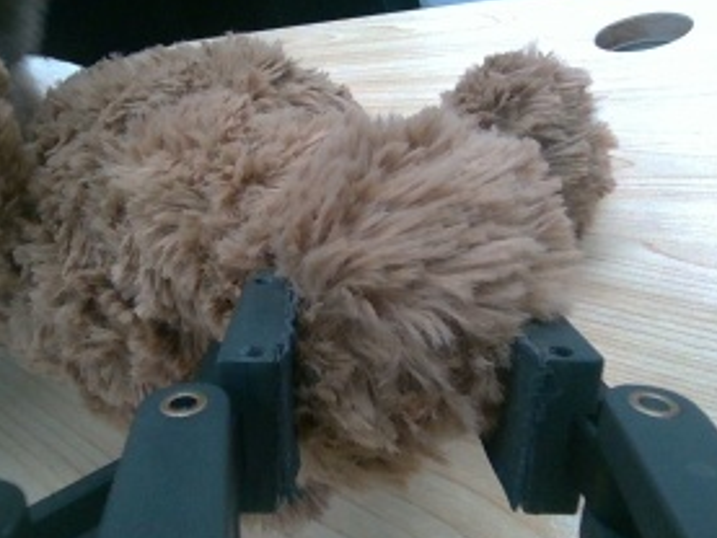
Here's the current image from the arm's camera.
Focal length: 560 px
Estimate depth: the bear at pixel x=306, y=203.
approximately 9.5 cm
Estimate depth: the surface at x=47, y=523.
approximately 5.9 cm
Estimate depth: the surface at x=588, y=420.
approximately 7.7 cm
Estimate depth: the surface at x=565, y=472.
approximately 8.1 cm
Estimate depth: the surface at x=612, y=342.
approximately 18.3 cm
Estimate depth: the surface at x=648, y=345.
approximately 17.9 cm
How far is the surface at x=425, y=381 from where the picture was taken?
approximately 8.5 cm
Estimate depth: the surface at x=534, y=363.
approximately 7.8 cm
